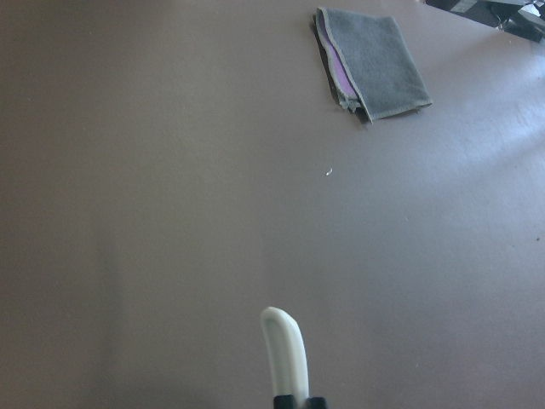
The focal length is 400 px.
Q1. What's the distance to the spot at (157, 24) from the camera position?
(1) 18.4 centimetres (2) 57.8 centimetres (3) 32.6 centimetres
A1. 3

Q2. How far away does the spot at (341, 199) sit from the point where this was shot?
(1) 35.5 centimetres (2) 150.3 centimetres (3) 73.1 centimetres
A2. 1

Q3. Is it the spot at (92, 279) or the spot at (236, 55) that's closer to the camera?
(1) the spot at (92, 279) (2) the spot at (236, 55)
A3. 1

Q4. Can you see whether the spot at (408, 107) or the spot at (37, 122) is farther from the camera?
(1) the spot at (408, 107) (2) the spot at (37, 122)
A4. 1

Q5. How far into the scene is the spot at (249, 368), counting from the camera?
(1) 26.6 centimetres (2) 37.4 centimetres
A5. 1

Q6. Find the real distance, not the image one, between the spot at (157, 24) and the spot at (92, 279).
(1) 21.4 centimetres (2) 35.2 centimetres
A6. 1

